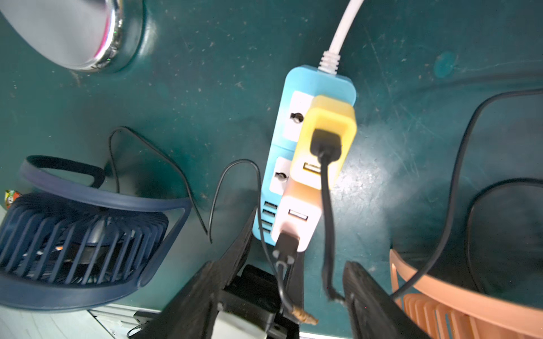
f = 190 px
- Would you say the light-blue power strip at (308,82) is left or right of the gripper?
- right
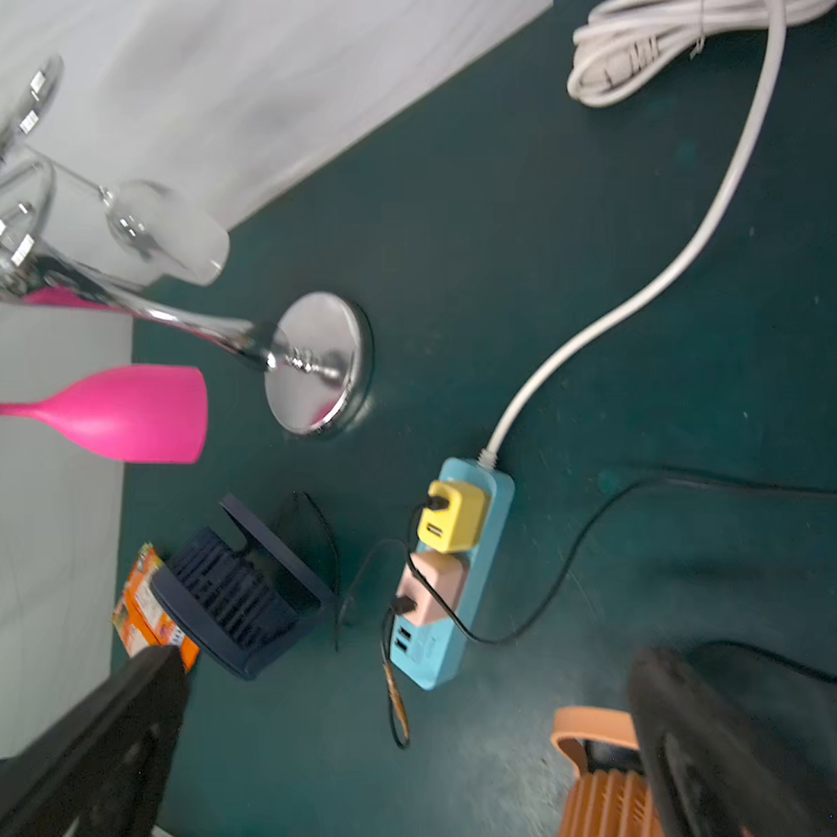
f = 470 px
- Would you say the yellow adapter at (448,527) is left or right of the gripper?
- right
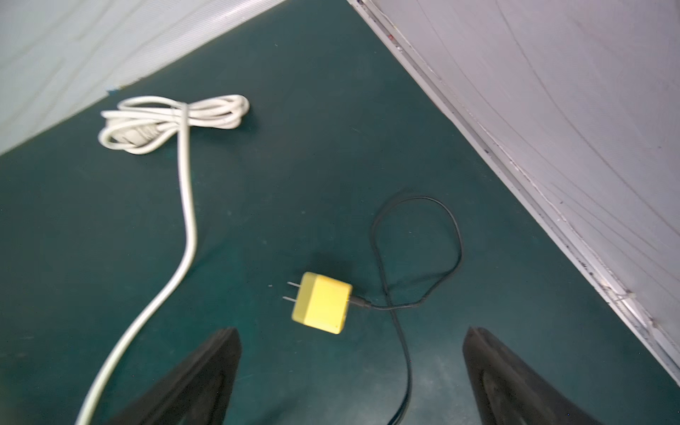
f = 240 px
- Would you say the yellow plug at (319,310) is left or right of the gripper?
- left
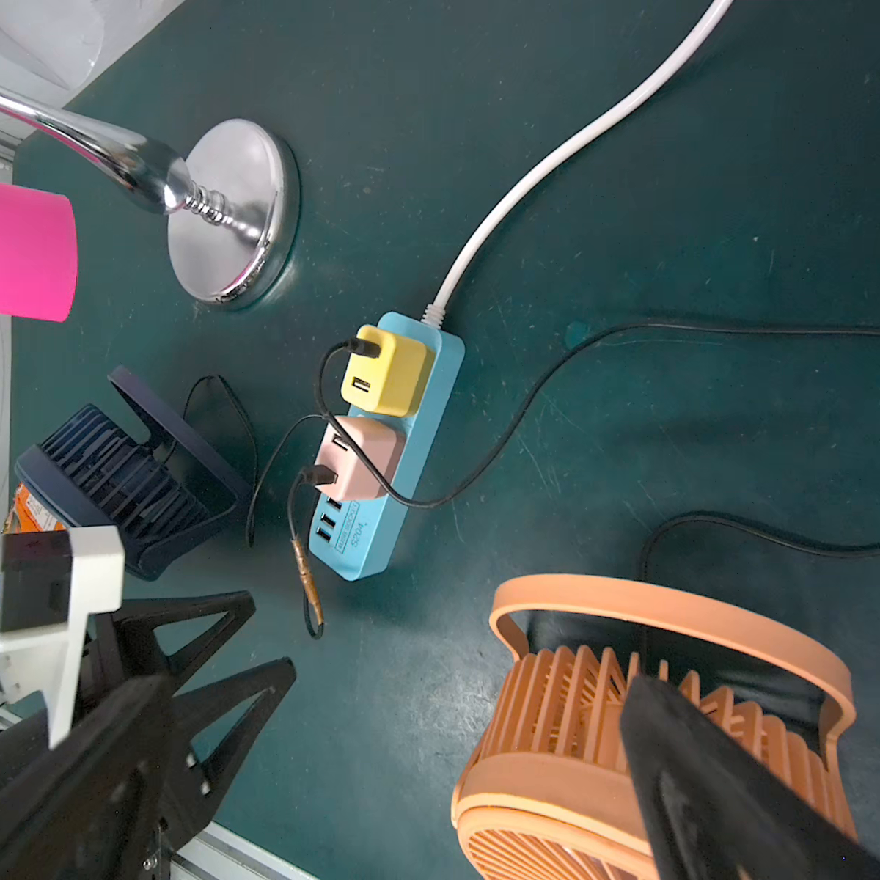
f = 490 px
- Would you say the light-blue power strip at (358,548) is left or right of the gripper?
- left
